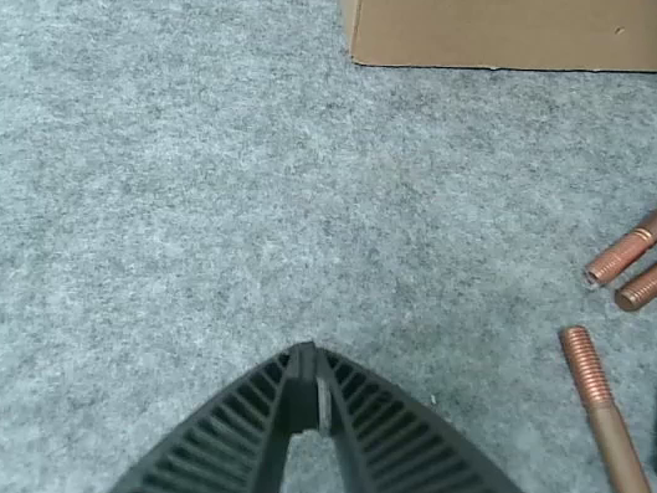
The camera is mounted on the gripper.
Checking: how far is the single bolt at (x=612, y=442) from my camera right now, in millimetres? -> Looks like 169 mm.
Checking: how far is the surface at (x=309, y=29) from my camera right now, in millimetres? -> Looks like 265 mm.
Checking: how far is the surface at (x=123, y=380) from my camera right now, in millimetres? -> Looks like 175 mm.
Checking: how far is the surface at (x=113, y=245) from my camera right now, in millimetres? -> Looks like 198 mm.
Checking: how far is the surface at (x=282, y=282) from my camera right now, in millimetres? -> Looks like 196 mm.
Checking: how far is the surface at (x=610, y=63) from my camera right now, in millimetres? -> Looks like 262 mm.
